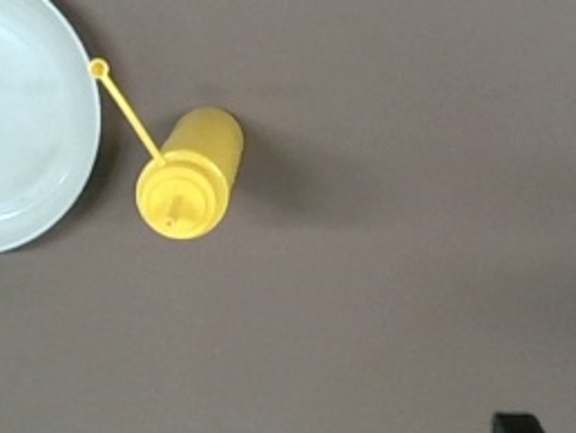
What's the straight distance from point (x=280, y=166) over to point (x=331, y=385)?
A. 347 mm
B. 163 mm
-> B
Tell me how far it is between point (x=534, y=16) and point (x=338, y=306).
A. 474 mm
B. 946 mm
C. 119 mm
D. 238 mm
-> D
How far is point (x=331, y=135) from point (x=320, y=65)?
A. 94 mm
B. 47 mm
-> B
